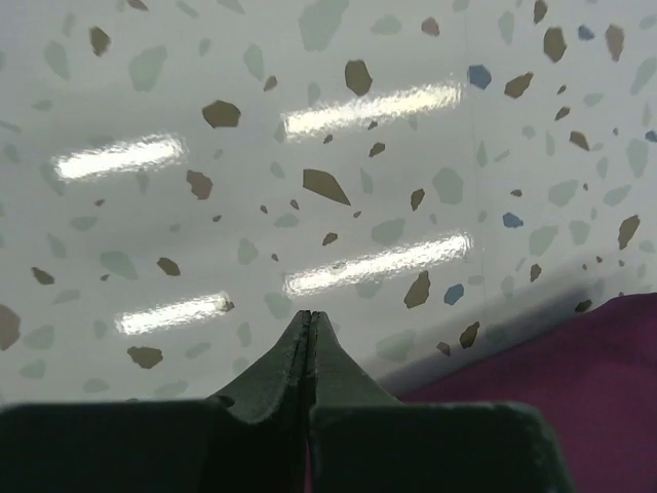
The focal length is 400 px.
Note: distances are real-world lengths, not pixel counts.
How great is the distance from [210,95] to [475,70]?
148 mm

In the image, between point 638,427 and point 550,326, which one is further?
point 550,326

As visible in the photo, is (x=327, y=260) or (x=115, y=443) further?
(x=327, y=260)

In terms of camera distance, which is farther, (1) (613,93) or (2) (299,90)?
(1) (613,93)

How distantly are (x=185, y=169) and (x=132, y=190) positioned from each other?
0.097 ft

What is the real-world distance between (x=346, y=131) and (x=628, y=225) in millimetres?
209

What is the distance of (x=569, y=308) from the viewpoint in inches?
11.16

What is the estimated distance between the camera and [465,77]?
22.7cm

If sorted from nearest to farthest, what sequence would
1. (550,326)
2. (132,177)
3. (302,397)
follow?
(302,397) → (132,177) → (550,326)

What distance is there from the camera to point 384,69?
0.218 metres

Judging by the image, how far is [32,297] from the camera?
0.216m

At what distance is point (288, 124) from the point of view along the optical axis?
0.216 m

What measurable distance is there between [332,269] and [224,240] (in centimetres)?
6.5

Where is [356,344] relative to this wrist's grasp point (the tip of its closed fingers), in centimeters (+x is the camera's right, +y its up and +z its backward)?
(2.2, -3.7, -11.1)

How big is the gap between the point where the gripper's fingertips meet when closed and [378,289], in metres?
0.110

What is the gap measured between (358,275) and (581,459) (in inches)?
6.01

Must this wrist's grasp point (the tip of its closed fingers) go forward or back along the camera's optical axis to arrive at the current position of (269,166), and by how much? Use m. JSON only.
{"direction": "forward", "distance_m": 0.072}

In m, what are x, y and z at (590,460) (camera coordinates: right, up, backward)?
(0.133, -0.110, -0.206)

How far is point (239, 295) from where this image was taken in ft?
0.777

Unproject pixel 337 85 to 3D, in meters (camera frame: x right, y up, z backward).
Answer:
(0.001, 0.089, -0.215)

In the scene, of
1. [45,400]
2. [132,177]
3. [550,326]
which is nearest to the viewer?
[132,177]

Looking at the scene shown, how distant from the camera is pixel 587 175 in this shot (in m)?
0.258

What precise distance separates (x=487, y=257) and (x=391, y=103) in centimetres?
11.6

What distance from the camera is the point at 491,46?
8.85 inches

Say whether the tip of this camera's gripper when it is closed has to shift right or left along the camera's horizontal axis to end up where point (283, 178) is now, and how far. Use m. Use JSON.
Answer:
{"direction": "left", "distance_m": 0.020}

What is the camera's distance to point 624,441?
0.687ft

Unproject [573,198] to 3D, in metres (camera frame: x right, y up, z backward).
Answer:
(0.156, 0.034, -0.260)
